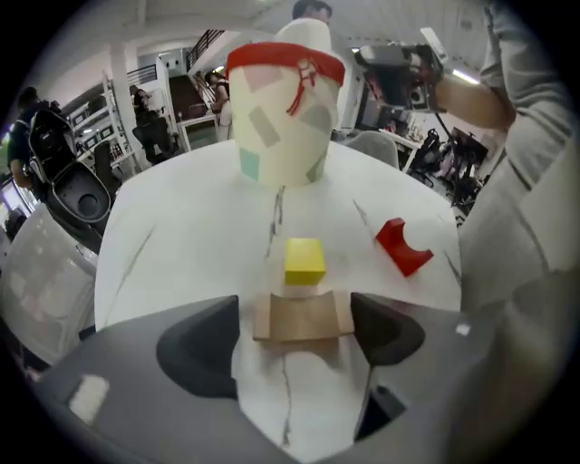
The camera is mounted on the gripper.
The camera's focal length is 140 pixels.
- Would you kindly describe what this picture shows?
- A gripper holds a wooden block over a white marbled table with a yellow block, a red arch-shaped block and a cream container with a red rim, while people and equipment are visible in the room behind.
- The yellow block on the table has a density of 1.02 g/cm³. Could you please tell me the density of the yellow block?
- 1.02 g/cm³
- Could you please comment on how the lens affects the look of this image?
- The wide-angle lens gives a curved, fisheye look with dark corners.
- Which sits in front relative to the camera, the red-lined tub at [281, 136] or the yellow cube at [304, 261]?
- It looks like the yellow cube is nearer.
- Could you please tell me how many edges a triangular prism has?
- A triangular prism has nine edges.
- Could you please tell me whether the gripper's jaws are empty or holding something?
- Holding something
